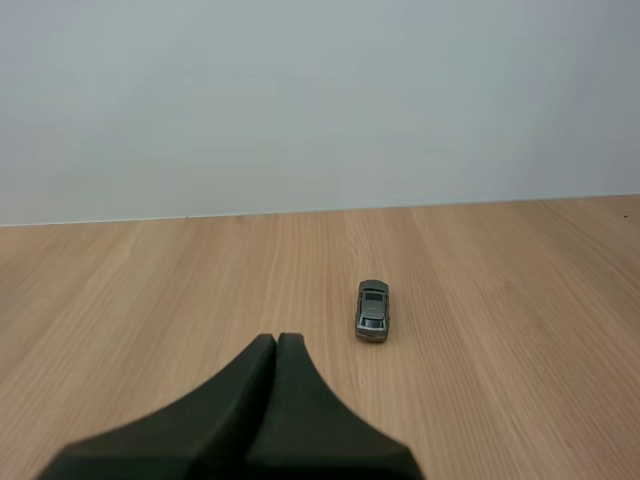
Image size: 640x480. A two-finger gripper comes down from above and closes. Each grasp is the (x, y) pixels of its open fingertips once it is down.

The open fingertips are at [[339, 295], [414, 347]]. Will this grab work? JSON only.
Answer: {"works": true}

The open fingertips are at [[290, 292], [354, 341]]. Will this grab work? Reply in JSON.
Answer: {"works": false, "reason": "finger_hits_object"}

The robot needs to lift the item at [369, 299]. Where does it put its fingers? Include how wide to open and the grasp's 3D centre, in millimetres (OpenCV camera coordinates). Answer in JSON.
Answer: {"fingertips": [[342, 319], [402, 323]], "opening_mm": 47, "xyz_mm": [39, 62, 309]}

